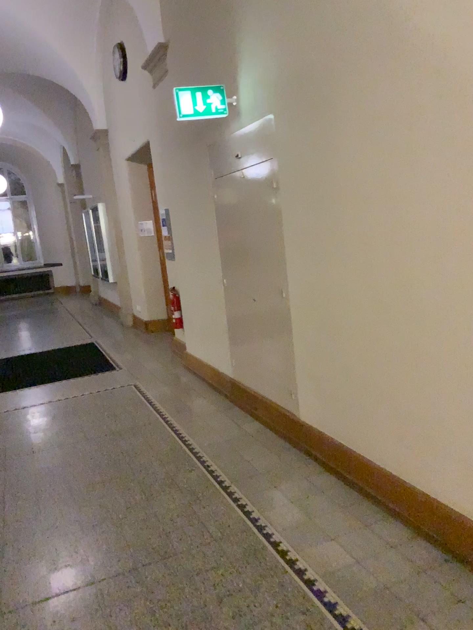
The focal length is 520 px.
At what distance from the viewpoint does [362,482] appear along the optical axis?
2.90m

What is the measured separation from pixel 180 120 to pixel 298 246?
1.36 m

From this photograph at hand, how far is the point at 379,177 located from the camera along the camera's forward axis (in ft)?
7.91

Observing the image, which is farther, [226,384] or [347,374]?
[226,384]

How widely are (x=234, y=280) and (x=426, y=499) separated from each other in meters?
2.32

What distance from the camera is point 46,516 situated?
3023mm

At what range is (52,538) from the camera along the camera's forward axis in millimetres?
2793

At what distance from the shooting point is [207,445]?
149 inches

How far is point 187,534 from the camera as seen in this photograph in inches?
107

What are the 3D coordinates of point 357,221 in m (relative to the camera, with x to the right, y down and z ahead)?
(0.61, -0.44, 2.63)

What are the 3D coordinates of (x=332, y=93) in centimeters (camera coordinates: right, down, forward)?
(49, -108, 263)

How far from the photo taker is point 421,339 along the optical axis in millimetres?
2336

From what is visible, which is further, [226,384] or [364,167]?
[226,384]

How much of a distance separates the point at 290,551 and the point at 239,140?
270cm

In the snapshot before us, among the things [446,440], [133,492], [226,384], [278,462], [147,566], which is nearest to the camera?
[446,440]

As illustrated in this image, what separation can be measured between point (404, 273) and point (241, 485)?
1.63 meters

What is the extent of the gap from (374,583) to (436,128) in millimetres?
1885

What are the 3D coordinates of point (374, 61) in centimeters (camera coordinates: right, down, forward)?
(62, -109, 232)

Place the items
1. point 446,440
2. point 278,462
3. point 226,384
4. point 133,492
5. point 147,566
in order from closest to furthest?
point 446,440
point 147,566
point 133,492
point 278,462
point 226,384

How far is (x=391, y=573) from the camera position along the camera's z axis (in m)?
2.25

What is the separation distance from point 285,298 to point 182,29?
2693mm

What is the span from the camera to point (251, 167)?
3650 millimetres

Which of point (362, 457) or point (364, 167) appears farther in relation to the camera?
point (362, 457)
